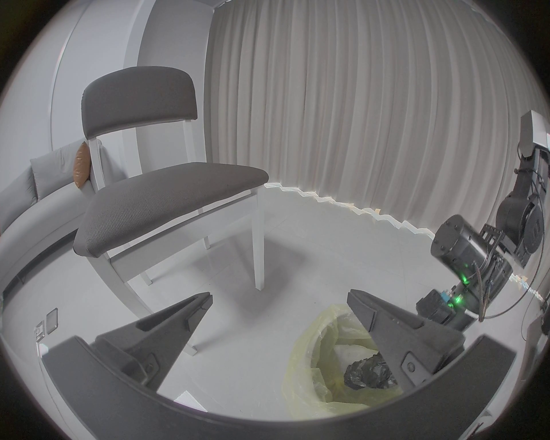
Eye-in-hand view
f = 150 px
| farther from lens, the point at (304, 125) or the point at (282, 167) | point at (282, 167) |
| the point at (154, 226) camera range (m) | 0.16 |
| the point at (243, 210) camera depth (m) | 0.33 |
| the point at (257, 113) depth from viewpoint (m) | 1.38 |
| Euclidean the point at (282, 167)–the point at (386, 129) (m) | 1.04 |
